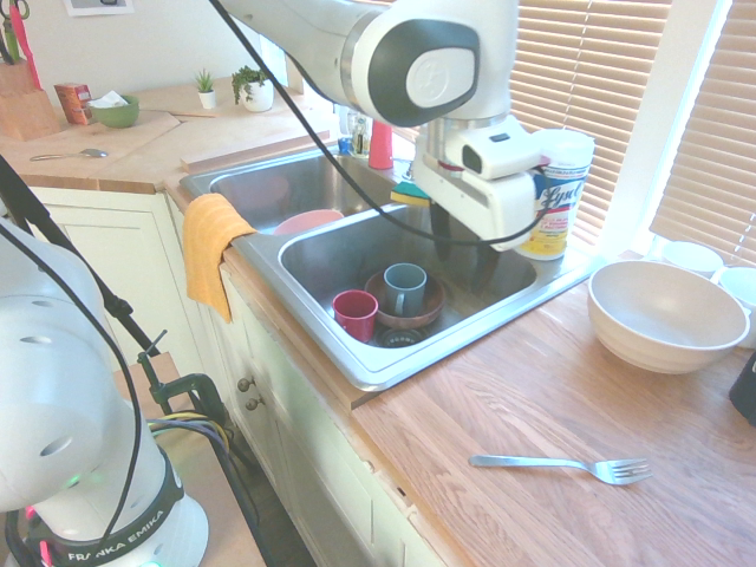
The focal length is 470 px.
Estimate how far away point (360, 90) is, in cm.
39.9
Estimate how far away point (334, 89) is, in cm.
44.1
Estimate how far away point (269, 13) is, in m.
0.403
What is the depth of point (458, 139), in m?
0.459
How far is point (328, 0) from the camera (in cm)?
43.4
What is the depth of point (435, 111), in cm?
39.7
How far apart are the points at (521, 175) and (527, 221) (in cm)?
4.7
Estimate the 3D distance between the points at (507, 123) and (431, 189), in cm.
13.8
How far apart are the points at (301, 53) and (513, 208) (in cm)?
25.2
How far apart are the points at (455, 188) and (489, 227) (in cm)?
7.1
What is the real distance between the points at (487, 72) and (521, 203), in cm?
12.6
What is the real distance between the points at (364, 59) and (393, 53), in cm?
2.9
